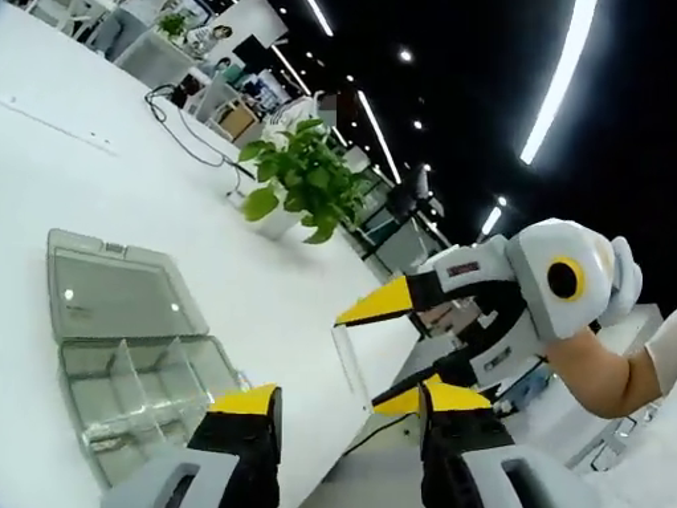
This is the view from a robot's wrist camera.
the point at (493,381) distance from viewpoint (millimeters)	146
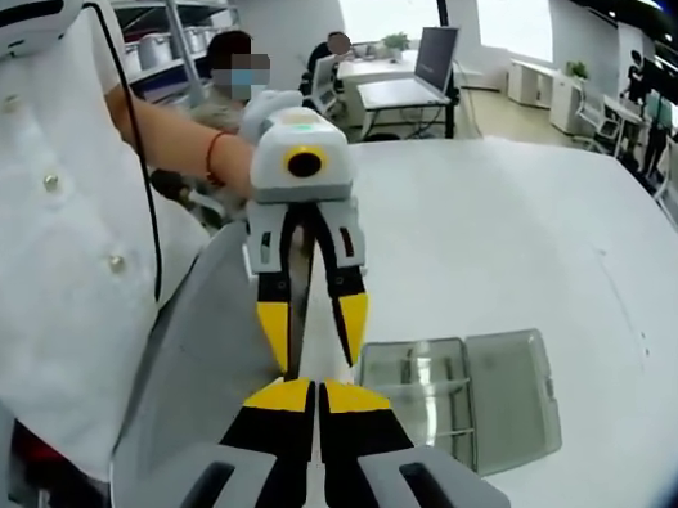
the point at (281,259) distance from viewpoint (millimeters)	191
